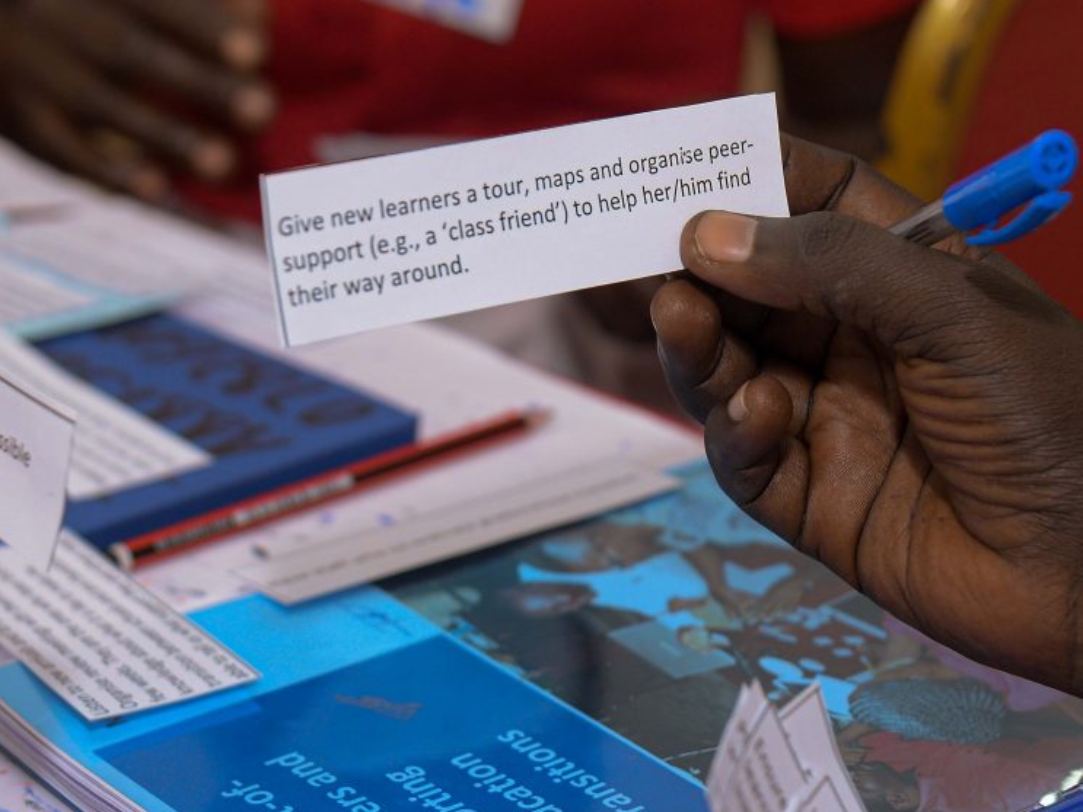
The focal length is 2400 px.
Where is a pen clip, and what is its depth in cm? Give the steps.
Pixel: (1023, 220)
Edge pixels: (971, 245), (1072, 196)
Span in the image = √((1072 - 971)² + (245 - 196)²) = 112 px
Actual span ≈ 2.3 cm
Distance = focal length · actual span / span in the image = 2400 · 2.3 / 112 = 49.3 cm
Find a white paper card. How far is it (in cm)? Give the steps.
Pixel: (512, 215)
Edge pixels: (274, 268), (780, 152)
Span in the image = √((780 - 274)² + (268 - 152)²) = 519 px
Actual span ≈ 10.7 cm
Distance = focal length · actual span / span in the image = 2400 · 10.7 / 519 = 49.5 cm
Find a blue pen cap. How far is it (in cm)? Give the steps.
Pixel: (1013, 181)
Edge pixels: (948, 217), (1076, 146)
Span in the image = √((1076 - 948)² + (217 - 146)²) = 146 px
Actual span ≈ 3.0 cm
Distance = focal length · actual span / span in the image = 2400 · 3.0 / 146 = 49.3 cm
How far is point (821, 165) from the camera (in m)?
0.529
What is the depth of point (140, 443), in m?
0.679
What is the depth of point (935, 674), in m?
0.567
